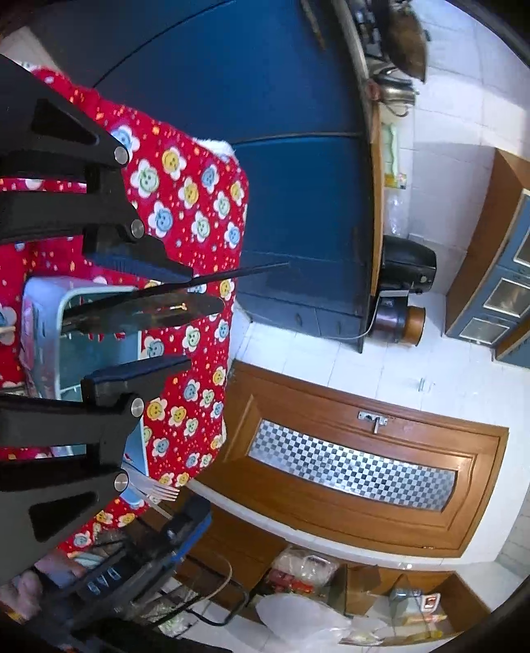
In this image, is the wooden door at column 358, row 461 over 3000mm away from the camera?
No
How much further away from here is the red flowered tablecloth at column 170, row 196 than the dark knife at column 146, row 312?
128mm farther.
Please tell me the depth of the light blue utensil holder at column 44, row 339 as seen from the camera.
115mm or so.
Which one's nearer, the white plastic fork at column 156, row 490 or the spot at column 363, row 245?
The white plastic fork at column 156, row 490 is the nearer one.
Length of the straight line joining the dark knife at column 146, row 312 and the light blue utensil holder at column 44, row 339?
About 71mm, straight-line.
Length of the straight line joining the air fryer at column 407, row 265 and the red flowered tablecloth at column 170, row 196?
My estimate is 1023mm.
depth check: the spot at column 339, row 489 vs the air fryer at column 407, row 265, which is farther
My answer is the spot at column 339, row 489.
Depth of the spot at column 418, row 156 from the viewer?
690mm.
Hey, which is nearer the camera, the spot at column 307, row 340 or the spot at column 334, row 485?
The spot at column 334, row 485 is closest.
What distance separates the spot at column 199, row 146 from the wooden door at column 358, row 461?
1503mm
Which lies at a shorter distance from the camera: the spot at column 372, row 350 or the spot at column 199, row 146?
The nearer one is the spot at column 199, row 146.
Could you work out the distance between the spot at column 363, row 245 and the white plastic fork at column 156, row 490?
Roughly 776mm.
